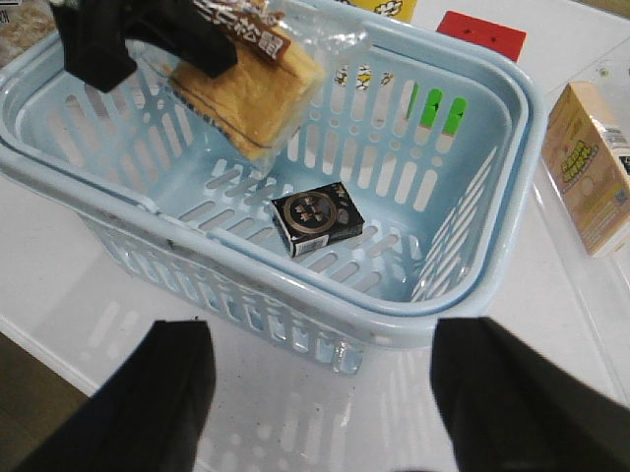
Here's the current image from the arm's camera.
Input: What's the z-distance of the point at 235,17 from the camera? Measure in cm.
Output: 29.1 cm
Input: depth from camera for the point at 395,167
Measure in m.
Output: 0.431 m
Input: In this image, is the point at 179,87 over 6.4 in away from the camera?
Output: yes
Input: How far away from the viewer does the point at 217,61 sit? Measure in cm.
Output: 29.3 cm
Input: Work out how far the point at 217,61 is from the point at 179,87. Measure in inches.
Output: 2.1 in
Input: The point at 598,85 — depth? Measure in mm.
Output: 484 mm
